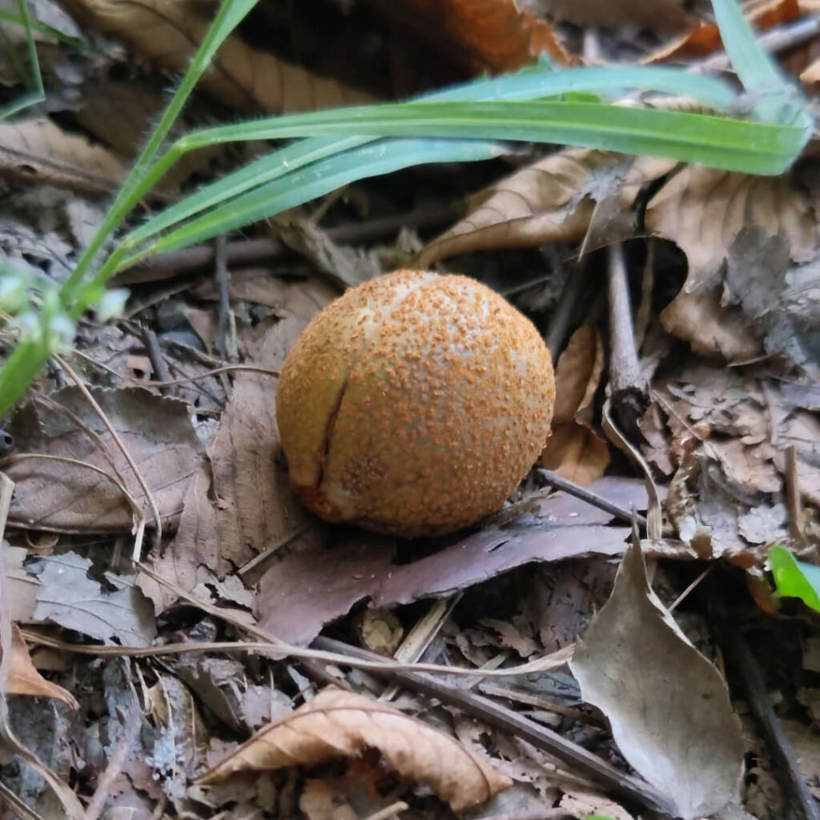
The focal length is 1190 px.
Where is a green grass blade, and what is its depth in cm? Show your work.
Pixel: (560, 130)
Edge pixels: (237, 126), (803, 142)
Span in the image = √((803 - 237)² + (142 - 126)²) = 566 px
Real span ≈ 7.7 cm
Distance = focal length × real span / span in the image = 1190 × 7.7 / 566 = 16.2 cm
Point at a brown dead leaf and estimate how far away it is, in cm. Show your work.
Pixel: (438, 572)
Edge pixels: (258, 608), (645, 507)
Span in the image = √((645 - 258)² + (608 - 507)²) = 400 px
Real span ≈ 6.7 cm
Distance = focal length × real span / span in the image = 1190 × 6.7 / 400 = 19.9 cm
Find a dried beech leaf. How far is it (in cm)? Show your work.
Pixel: (360, 732)
Edge pixels: (254, 735), (510, 781)
Span in the image = √((510 - 254)² + (781 - 735)²) = 260 px
Real span ≈ 3.6 cm
Distance = focal length × real span / span in the image = 1190 × 3.6 / 260 = 16.5 cm
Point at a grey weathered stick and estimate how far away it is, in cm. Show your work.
Pixel: (520, 730)
Edge pixels: (319, 637), (673, 809)
Span in the image = √((673 - 319)² + (809 - 637)²) = 394 px
Real span ≈ 5.9 cm
Distance = focal length × real span / span in the image = 1190 × 5.9 / 394 = 17.8 cm
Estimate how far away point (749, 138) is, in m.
0.162
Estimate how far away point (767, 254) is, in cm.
24.2
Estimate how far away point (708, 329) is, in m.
0.237
